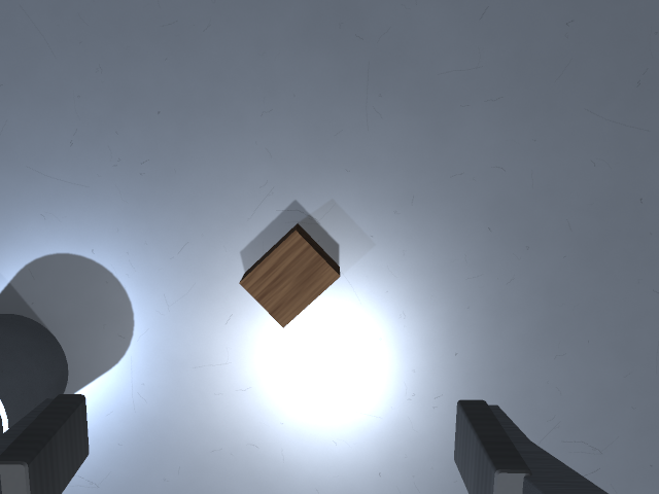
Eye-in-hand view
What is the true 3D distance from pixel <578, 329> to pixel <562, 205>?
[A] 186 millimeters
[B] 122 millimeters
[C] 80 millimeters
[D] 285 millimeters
C
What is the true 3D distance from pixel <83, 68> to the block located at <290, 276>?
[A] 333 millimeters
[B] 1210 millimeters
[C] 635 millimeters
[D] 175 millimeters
D
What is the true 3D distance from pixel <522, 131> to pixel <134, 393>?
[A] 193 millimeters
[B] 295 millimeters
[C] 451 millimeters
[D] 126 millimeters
B
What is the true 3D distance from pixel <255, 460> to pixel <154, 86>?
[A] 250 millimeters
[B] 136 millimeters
A
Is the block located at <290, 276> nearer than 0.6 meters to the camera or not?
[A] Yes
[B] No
A
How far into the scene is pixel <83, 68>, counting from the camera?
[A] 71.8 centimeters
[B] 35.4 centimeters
B
